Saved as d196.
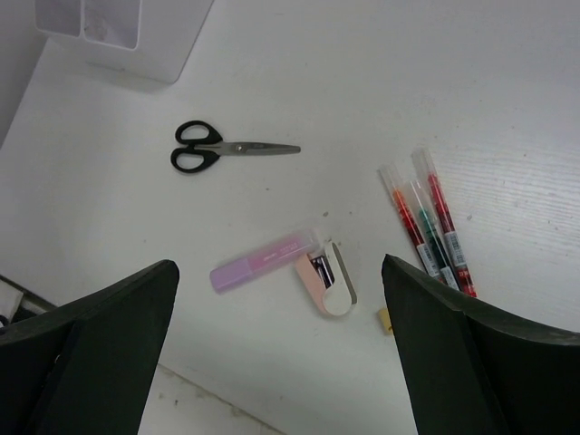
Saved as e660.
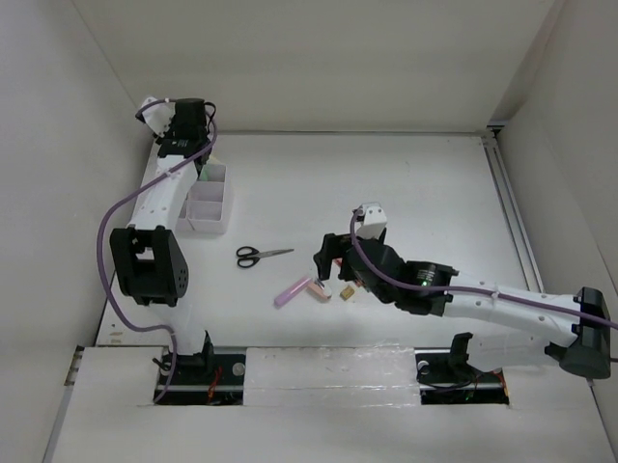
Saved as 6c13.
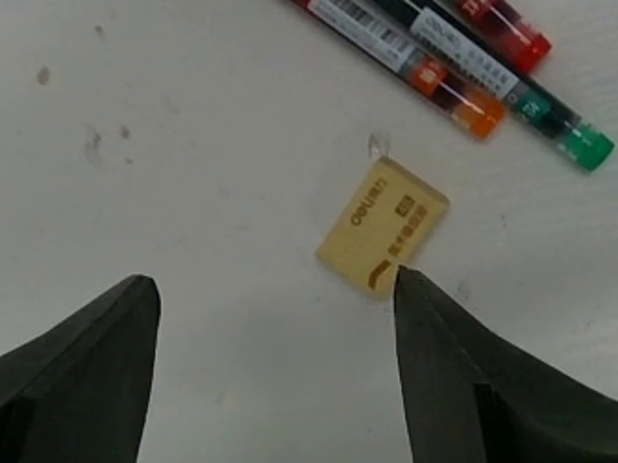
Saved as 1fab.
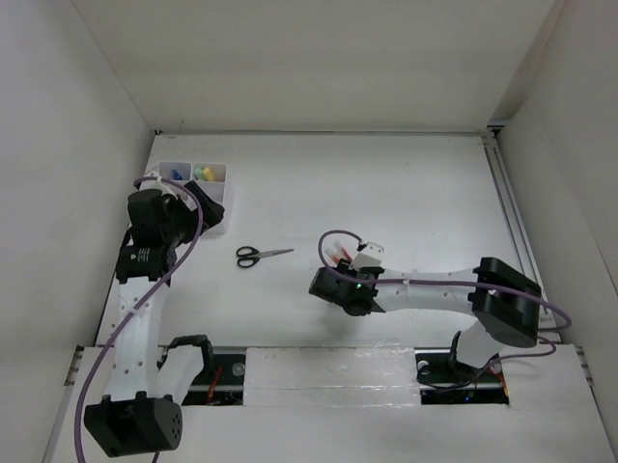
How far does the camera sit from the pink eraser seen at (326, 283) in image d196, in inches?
Around 12.5 in.
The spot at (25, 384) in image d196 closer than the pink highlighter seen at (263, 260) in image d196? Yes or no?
Yes.
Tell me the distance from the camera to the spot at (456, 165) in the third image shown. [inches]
Around 7.7 in.
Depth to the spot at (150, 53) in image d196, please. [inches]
Around 15.9 in.
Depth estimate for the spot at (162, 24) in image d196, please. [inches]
Around 15.9 in.
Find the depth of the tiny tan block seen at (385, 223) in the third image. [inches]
Around 7.7 in.
